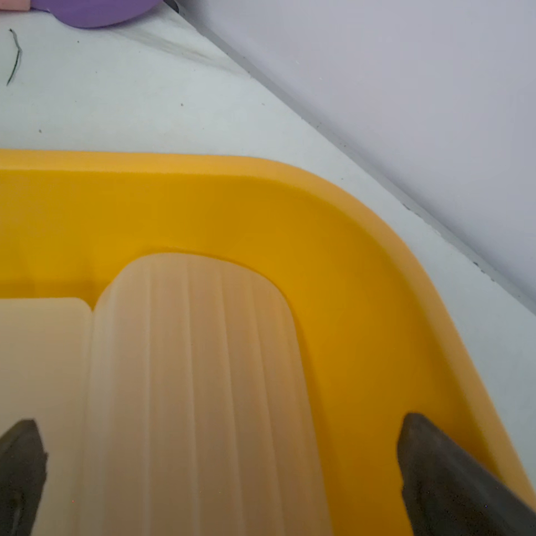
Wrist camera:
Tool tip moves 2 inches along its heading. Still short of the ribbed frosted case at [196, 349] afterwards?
no
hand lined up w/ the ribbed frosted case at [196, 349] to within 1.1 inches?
yes
